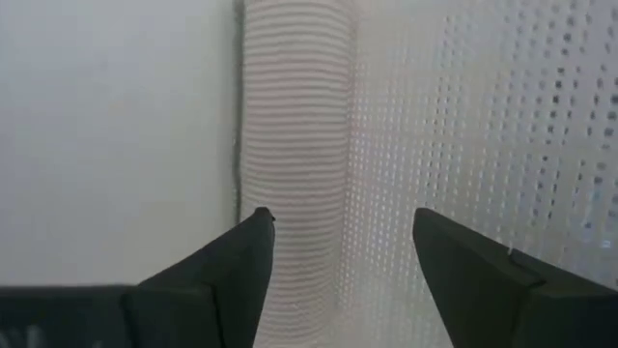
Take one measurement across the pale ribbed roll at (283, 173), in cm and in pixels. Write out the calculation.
Physical size ≈ 4.7 cm
Endpoints: (239, 172), (346, 175)
Size in pixels = √((346 - 239)² + (175 - 172)²) = 107 px
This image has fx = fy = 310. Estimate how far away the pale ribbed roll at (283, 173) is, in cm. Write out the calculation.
Distance = focal length × physical size / size in pixels = 310 × 4.7 / 107 = 13.6 cm
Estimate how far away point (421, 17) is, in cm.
11.6
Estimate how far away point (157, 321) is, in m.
0.047
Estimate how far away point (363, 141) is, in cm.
14.2
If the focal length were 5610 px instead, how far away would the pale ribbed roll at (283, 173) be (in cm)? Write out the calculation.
Distance = focal length × physical size / size in pixels = 5610 × 4.7 / 107 = 246.4 cm
